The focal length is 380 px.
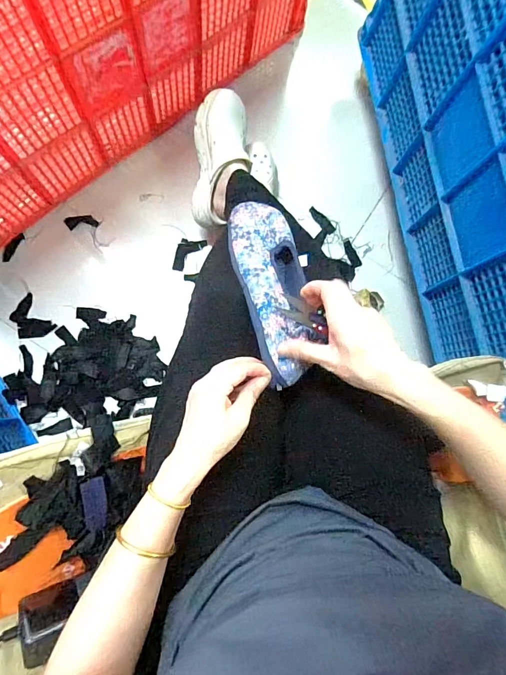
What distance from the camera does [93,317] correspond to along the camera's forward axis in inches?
32.48

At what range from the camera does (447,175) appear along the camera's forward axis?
2.233 ft

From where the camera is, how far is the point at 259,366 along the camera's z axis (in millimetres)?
411

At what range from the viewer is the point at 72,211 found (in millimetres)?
850

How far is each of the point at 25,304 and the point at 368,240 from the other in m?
0.807

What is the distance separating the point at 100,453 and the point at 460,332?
66.2 cm

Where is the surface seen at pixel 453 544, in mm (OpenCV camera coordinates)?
(261, 269, 490)

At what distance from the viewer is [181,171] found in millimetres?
901

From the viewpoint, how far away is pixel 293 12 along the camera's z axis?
3.171ft

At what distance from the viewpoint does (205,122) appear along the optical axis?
74.5cm

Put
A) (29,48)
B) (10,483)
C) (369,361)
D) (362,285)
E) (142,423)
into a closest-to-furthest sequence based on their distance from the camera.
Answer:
(369,361), (10,483), (142,423), (29,48), (362,285)

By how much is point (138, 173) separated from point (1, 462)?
0.725 m

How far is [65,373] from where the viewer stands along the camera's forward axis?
0.787 metres

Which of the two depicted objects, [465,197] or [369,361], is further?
[465,197]

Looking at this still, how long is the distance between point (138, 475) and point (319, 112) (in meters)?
1.132

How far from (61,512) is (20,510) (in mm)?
41

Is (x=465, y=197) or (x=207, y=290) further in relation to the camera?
(x=465, y=197)

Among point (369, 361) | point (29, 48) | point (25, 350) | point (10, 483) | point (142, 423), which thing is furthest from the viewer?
point (25, 350)

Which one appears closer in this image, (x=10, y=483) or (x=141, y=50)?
(x=10, y=483)

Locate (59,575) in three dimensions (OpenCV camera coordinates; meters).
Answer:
(-0.224, 0.276, 0.436)

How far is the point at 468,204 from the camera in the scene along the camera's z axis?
0.640 m

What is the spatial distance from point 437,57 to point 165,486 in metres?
0.828

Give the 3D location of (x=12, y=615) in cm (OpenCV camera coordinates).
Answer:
(-26.7, 30.9, 41.9)
